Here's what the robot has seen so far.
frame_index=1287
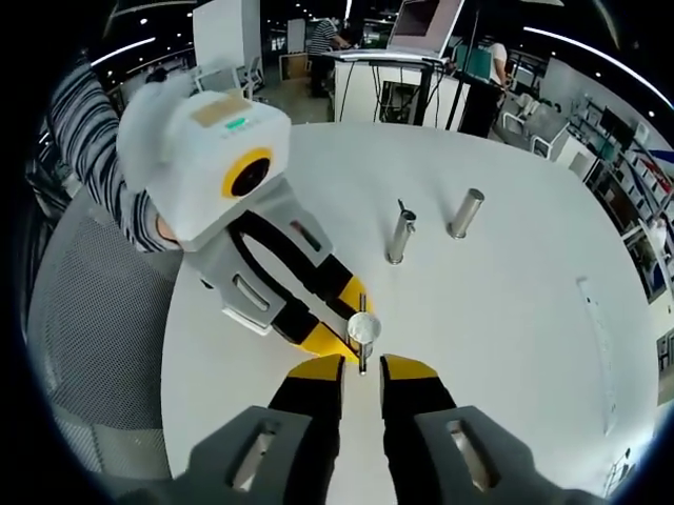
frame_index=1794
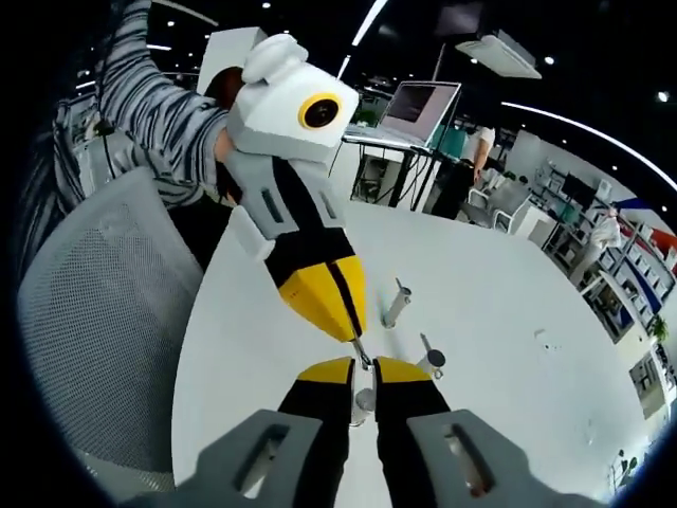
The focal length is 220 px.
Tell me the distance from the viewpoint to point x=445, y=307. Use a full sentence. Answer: Point x=445, y=307 is at a depth of 333 millimeters.
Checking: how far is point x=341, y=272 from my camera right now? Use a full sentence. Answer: The distance from the camera to point x=341, y=272 is 133 millimeters.
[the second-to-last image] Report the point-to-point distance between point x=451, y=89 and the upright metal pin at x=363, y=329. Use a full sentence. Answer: The vector from point x=451, y=89 to the upright metal pin at x=363, y=329 has a length of 2046 millimeters.
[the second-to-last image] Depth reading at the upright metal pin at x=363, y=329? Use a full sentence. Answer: The distance from the camera to the upright metal pin at x=363, y=329 is 121 millimeters.
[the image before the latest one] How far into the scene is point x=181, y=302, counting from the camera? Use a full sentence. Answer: Point x=181, y=302 is at a depth of 186 millimeters.
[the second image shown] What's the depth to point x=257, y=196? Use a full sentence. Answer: Point x=257, y=196 lies at roughly 116 millimeters from the camera.
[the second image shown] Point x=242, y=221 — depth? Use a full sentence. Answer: Point x=242, y=221 appears at a camera distance of 110 millimeters.
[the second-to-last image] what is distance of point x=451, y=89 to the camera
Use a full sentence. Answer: The depth of point x=451, y=89 is 1321 millimeters.
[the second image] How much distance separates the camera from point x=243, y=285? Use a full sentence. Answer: From the lens, point x=243, y=285 is about 272 millimeters away.
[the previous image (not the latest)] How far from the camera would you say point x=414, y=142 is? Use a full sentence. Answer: From where the picture was taken, point x=414, y=142 is about 390 millimeters away.
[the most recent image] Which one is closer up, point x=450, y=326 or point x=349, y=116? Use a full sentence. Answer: Measured from the camera, the closer of point x=450, y=326 and point x=349, y=116 is point x=349, y=116.
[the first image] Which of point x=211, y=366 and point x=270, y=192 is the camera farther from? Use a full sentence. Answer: Of point x=211, y=366 and point x=270, y=192, the more remote from the camera is point x=211, y=366.
